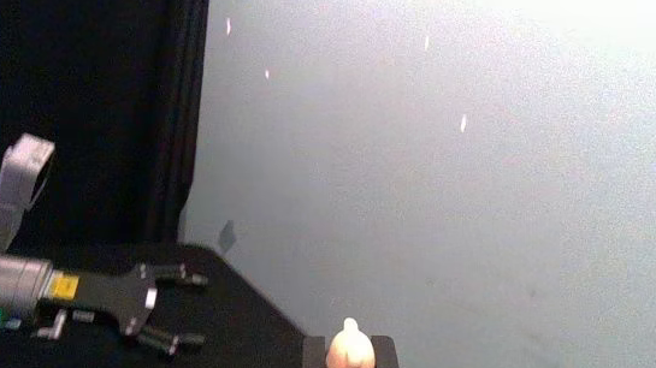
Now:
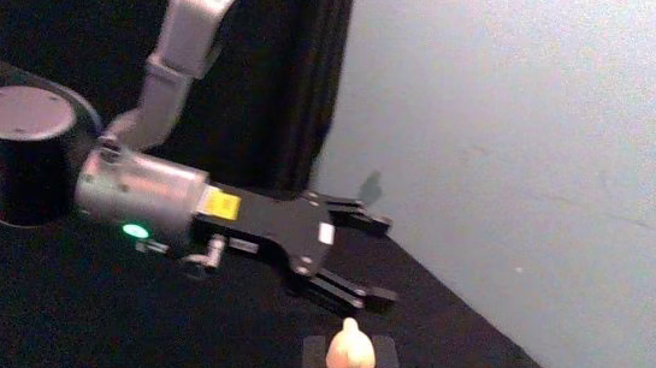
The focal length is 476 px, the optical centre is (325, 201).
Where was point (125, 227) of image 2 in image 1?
out of view
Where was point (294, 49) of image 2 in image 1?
[151, 115]
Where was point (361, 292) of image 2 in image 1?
[175, 341]
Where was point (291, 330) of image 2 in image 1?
out of view
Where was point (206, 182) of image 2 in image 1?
[51, 268]
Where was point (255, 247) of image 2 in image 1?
[93, 315]
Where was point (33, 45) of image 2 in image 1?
out of view
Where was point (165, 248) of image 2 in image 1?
[18, 325]
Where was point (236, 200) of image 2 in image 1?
[77, 280]
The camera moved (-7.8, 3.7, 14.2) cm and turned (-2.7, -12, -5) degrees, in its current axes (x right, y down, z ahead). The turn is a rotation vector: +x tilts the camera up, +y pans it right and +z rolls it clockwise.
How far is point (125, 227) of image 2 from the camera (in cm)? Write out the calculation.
Same point in image 1: out of view, so can't triangulate
Depth by eye ~ 32.2 cm
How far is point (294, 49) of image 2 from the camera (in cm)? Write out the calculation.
Same point in image 1: (151, 115)
Lens distortion: small
Corrected for the turn = (151, 115) rotated by (2.7, 12, 5) degrees = (265, 86)
Shift in y = 86 - 49 = 37 px
Pixels from centre = 86 - 201 = -115 px
Depth = (focal length * move down - pixels from centre * move ahead) / shift = (476 * 3.7 - (-115) * 14.2) / 37 = (1761.2 - (-1633)) / 37 = 3394.2 / 37 = 91.7 cm
